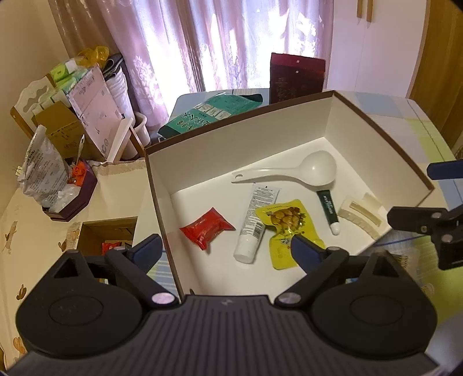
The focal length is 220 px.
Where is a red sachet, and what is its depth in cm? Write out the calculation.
Pixel: (211, 224)
Endpoints: (190, 240), (223, 218)
Apparent span = √((223 - 190)² + (240 - 218)²) = 40 px
Actual span ≈ 6.0 cm
Depth = focal length · actual span / apparent span = 220 · 6.0 / 40 = 33.0 cm
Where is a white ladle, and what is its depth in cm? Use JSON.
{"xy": [315, 170], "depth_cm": 35.8}
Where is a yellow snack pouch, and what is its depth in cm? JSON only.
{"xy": [290, 218], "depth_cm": 31.1}
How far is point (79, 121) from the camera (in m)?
0.765
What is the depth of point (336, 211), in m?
0.323
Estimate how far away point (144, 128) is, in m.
1.509
